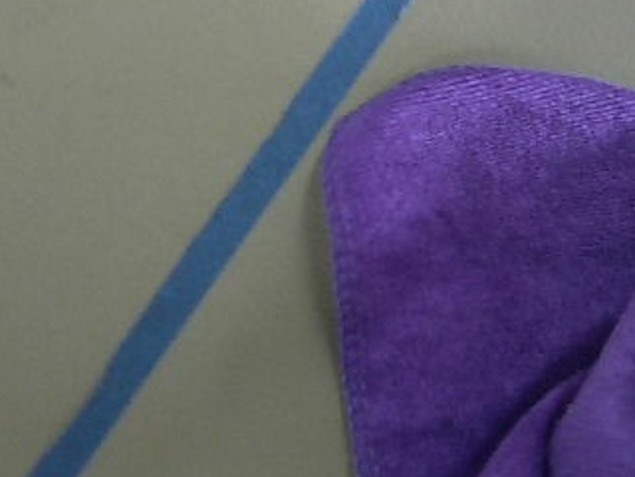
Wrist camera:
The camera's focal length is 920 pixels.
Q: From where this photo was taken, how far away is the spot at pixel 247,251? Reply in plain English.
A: I'd estimate 8.9 inches.
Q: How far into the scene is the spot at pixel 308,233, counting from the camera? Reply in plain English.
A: That's 9.0 inches.
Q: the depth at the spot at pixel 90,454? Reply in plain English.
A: Its depth is about 8.9 inches.
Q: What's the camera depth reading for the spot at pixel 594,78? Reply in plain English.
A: Estimated at 9.1 inches.
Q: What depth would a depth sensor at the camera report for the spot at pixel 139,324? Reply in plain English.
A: Its depth is about 8.9 inches.
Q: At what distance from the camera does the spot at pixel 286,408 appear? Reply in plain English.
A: 9.0 inches or so.
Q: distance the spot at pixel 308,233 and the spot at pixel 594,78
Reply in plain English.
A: ~3.3 inches
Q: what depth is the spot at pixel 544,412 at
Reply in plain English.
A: About 8.2 inches from the camera.
